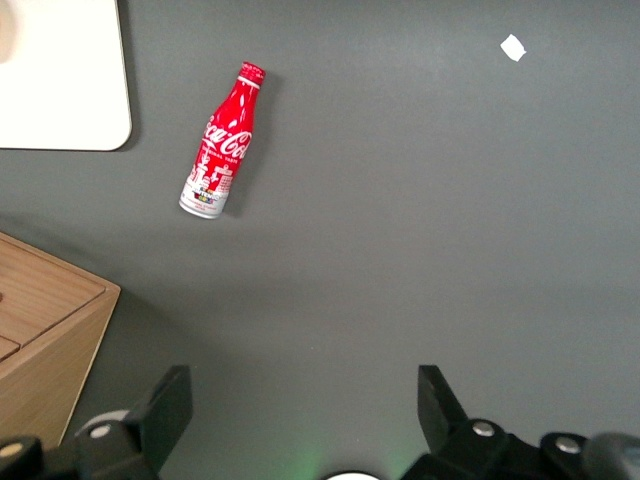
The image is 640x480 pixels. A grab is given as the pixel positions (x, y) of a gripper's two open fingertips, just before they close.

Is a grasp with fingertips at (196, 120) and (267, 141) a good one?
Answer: Yes

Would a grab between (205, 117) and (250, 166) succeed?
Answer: Yes

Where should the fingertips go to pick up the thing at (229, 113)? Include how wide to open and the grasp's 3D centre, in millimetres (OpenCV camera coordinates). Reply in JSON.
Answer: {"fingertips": [[201, 129], [255, 155]], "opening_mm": 72, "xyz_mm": [-117, -120, 469]}

